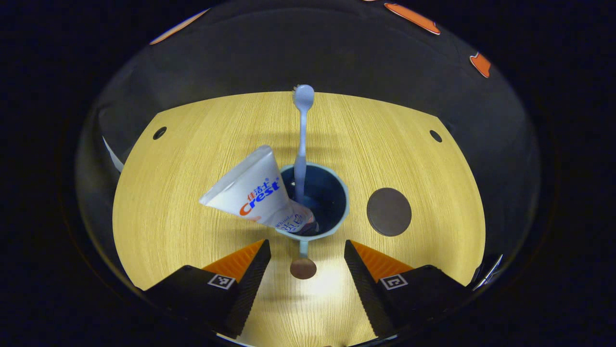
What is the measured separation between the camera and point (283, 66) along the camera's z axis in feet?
1.01

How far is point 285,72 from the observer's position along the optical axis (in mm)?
331

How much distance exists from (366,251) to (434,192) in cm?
32.1

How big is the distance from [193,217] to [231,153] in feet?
0.54

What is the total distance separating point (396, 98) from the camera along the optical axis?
410mm

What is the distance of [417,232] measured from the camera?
238 millimetres

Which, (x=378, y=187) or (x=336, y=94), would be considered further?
(x=336, y=94)

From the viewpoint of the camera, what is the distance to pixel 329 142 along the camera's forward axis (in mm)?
325

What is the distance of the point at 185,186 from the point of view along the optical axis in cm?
24.4

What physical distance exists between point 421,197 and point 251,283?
365 mm

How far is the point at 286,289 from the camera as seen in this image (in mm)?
180

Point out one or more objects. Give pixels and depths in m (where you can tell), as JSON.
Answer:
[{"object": "pale blue toothbrush", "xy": [302, 139]}, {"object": "blue cup", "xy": [336, 212]}, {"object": "wooden desktop", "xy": [192, 144], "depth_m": 0.292}, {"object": "dark round coaster", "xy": [388, 212], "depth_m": 0.257}, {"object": "white toothpaste tube", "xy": [255, 193]}]

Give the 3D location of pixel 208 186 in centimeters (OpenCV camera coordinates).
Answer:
(-18.8, 2.1, 25.1)

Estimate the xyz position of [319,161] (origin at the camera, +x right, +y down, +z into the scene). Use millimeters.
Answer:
(25, -33, 299)

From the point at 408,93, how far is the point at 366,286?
1.947 feet

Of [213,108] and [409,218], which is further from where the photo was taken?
[213,108]

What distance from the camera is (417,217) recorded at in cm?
25.4

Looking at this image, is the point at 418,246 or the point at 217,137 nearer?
the point at 418,246
